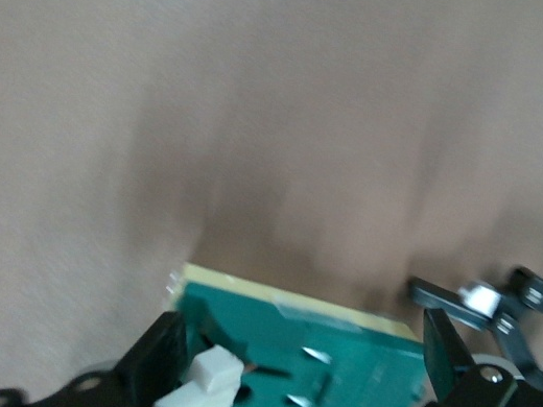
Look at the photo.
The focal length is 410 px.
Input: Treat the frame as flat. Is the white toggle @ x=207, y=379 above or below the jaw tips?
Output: Below.
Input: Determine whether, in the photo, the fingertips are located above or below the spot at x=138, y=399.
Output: Above.
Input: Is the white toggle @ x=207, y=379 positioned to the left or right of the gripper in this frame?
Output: Left.
